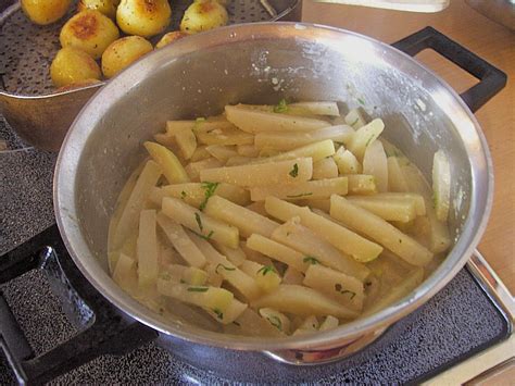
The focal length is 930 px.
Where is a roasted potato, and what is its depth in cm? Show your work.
Pixel: (89, 33)
Edge pixels: (61, 33), (118, 33)
Size in pixels = 118 - 61 = 57 px
Real size ≈ 4.2 cm
Depth = focal length × real size / size in pixels = 930 × 4.2 / 57 = 68.5 cm
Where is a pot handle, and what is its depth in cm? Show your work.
Pixel: (461, 60)
Edge pixels: (413, 34), (498, 91)
Size in pixels = √((498 - 413)² + (91 - 34)²) = 102 px
Real size ≈ 6.3 cm
Depth = focal length × real size / size in pixels = 930 × 6.3 / 102 = 57.4 cm
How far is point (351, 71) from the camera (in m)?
0.58
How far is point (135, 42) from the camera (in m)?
0.65
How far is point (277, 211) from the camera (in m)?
0.53
